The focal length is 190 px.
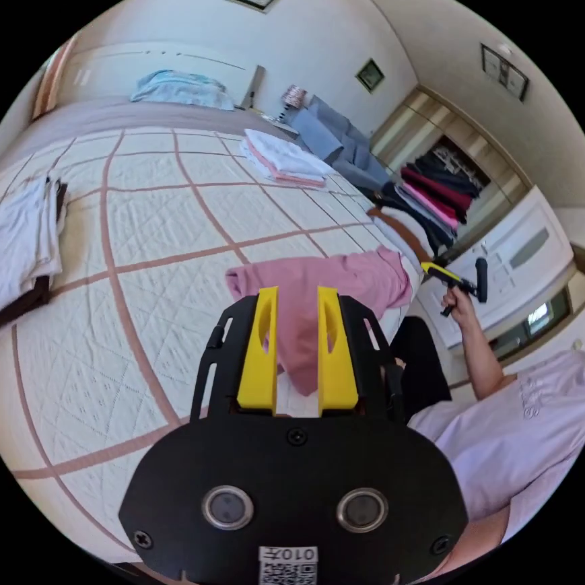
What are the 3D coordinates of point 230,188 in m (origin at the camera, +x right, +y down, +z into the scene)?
(-0.146, -0.247, 0.393)

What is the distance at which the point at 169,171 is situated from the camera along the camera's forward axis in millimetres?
325

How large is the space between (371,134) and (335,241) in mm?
4128

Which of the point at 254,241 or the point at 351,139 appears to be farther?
the point at 351,139

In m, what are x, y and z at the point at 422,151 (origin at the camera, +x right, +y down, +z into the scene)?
(2.510, -2.685, 2.497)

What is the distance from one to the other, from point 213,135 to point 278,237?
0.627 m

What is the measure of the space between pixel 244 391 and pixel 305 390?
0.181 m

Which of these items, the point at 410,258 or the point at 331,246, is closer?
the point at 331,246

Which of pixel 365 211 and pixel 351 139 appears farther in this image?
pixel 351 139

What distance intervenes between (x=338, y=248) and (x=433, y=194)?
1.724 ft

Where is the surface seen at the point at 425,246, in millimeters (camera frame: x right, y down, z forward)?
(570, -194, 678)

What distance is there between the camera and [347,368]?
0.238 ft

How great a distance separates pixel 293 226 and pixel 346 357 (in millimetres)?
382

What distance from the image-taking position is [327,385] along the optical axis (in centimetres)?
6.7

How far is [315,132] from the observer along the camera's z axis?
166.5 centimetres

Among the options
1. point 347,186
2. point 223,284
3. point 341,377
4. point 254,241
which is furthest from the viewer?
point 347,186

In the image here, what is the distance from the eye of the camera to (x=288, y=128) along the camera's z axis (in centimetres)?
172.9

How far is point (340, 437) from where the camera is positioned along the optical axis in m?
0.045

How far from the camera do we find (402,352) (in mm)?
536

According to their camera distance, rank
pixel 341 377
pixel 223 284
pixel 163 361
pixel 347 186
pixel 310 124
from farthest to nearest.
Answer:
pixel 310 124
pixel 347 186
pixel 223 284
pixel 163 361
pixel 341 377

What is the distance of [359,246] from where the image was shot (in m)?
0.538

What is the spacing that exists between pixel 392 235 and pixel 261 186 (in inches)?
23.88

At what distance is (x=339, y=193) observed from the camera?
782 mm
